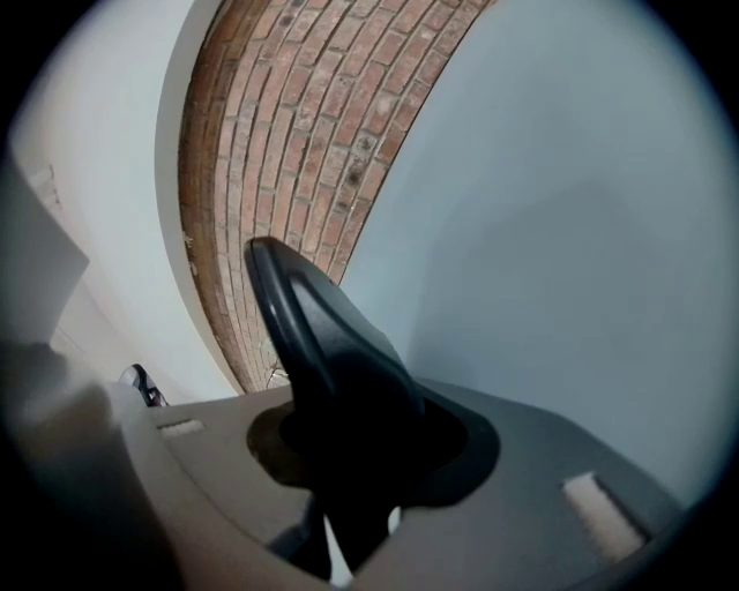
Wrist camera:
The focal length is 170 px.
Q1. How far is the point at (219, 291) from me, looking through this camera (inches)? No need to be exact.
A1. 26 inches

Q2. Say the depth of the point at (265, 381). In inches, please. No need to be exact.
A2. 56 inches

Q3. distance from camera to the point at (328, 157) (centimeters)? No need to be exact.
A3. 39 centimeters

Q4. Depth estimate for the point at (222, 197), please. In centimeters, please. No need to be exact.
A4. 42 centimeters

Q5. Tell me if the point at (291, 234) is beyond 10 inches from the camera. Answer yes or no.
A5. Yes

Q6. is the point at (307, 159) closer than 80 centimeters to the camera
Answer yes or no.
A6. Yes

